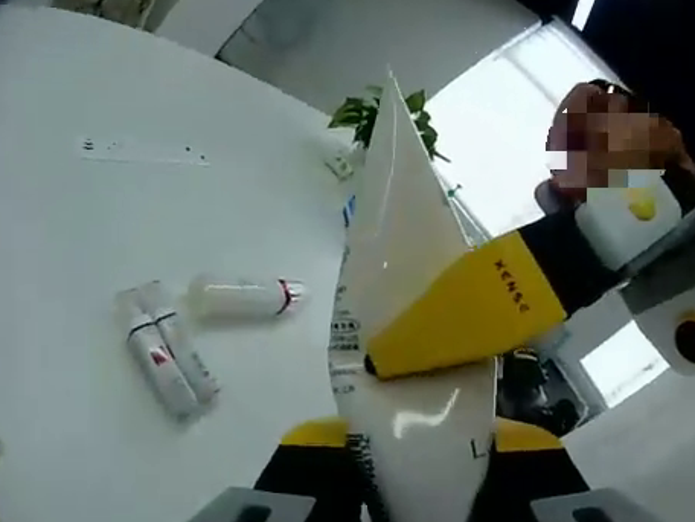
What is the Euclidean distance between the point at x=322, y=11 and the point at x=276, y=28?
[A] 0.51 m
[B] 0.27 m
[A]
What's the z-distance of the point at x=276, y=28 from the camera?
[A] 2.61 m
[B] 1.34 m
[A]
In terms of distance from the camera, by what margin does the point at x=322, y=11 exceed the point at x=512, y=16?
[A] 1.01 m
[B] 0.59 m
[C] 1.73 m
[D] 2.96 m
[B]
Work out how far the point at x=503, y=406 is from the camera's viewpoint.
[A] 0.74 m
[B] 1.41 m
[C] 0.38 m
[B]
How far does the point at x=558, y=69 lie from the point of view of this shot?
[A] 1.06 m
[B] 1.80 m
[B]
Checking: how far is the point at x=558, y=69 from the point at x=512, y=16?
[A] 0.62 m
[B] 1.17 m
[A]
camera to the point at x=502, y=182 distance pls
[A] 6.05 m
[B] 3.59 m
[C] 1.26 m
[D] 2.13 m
[D]
